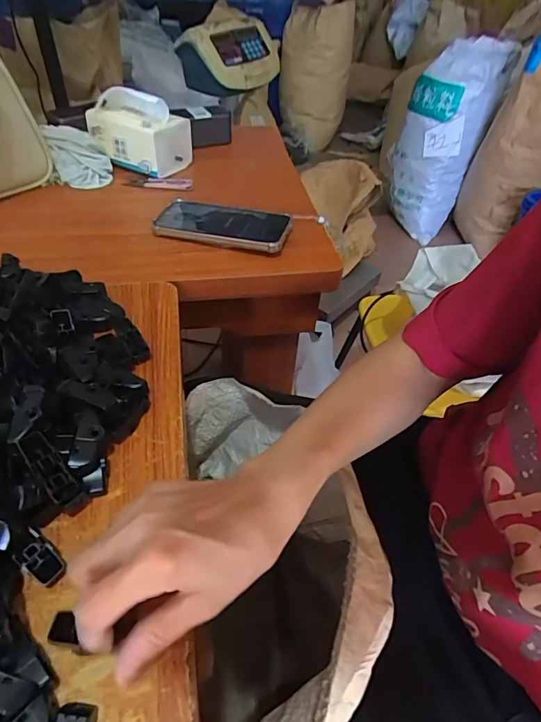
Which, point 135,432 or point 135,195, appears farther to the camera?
point 135,195

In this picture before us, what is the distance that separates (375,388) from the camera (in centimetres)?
33.9

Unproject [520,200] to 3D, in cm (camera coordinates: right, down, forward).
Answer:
(76.8, -49.3, 137.9)

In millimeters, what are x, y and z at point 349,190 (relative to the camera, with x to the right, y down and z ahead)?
(228, -493, 1295)

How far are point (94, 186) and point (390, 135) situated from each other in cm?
179.1

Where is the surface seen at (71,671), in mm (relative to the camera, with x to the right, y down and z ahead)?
(-111, 173, 250)

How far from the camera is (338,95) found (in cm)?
206.8

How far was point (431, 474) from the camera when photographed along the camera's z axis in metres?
0.472

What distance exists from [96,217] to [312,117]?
1796 mm

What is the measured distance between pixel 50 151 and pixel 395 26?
7.407ft

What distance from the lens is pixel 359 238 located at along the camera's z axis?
1.330m

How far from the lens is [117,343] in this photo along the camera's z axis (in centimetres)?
40.7

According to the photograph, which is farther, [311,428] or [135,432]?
[135,432]

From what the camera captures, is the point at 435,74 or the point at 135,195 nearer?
the point at 135,195

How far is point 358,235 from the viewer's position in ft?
4.348

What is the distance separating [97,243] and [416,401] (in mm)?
417

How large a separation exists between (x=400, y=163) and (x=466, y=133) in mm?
231

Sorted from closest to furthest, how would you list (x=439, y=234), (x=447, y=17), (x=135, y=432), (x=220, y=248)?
1. (x=135, y=432)
2. (x=220, y=248)
3. (x=439, y=234)
4. (x=447, y=17)

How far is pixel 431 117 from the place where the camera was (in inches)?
56.11

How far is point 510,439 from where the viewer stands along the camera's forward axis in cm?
26.0

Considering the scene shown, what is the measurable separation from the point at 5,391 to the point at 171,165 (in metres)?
0.479

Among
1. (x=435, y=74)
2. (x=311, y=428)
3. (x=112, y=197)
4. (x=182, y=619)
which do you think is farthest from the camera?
(x=435, y=74)

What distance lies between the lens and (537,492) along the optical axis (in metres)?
0.254
